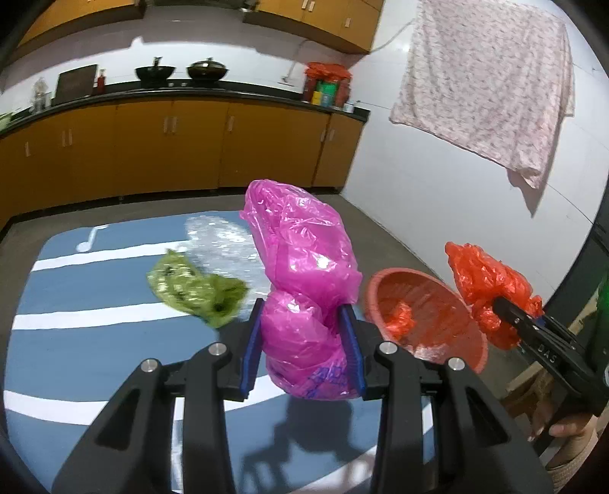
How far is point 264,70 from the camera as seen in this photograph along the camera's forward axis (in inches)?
62.51

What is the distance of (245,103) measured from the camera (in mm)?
1278

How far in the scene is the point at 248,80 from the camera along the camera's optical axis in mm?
1588

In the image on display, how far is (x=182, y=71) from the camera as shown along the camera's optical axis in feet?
4.056

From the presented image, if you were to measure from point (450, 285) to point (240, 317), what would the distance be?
4.984 feet

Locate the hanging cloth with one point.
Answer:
[490, 79]

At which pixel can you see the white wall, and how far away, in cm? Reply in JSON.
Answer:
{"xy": [437, 182], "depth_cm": 133.7}

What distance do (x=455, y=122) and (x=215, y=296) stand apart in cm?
164.1

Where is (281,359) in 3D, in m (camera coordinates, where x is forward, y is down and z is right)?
(0.100, 0.051, -0.010)

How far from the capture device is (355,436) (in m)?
0.174

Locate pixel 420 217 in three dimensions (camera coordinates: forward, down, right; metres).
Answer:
(1.502, -0.225, 0.820)

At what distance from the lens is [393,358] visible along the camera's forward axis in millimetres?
68

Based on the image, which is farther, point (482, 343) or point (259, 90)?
point (259, 90)

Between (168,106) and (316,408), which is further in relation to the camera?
(168,106)

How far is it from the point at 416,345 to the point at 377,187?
60.73 inches

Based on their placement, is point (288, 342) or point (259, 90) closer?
point (288, 342)

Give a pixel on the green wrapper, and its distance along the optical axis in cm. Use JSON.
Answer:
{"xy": [195, 290], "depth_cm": 26.3}

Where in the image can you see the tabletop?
[94,342]

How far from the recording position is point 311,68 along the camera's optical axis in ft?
5.477

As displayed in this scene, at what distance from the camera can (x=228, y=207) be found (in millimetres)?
1518

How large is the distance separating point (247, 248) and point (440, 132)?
1.543m
